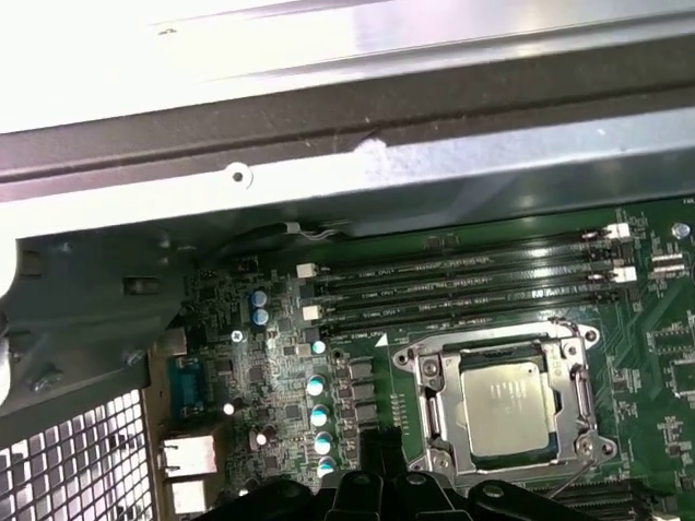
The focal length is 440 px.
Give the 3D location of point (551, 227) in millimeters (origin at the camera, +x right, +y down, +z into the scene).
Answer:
(102, -16, 216)

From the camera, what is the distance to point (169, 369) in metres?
0.21

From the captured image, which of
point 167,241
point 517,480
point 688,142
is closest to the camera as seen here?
point 688,142

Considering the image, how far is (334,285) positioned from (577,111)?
157 mm

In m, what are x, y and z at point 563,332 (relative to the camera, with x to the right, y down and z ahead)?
(0.107, 0.036, 0.213)

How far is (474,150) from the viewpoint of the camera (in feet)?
0.24

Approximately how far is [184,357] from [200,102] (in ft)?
0.57

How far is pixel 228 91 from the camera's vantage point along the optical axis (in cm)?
7.4

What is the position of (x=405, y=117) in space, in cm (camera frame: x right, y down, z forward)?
(1.0, -2.4, 7.2)

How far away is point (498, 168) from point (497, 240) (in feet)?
0.50

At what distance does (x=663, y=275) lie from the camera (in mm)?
214

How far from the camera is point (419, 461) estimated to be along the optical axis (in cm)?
21.3

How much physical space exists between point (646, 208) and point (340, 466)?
202mm

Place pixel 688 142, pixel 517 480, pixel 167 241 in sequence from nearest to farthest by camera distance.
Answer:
pixel 688 142, pixel 167 241, pixel 517 480

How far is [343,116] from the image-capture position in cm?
7.2

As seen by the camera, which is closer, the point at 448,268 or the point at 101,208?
the point at 101,208

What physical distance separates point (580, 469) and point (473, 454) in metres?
0.05

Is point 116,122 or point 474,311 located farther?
point 474,311

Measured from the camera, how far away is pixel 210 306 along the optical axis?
0.22m

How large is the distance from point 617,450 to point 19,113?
0.862ft

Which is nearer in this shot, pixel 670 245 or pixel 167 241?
pixel 167 241

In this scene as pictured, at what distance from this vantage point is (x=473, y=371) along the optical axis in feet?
0.68

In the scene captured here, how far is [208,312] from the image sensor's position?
0.22m
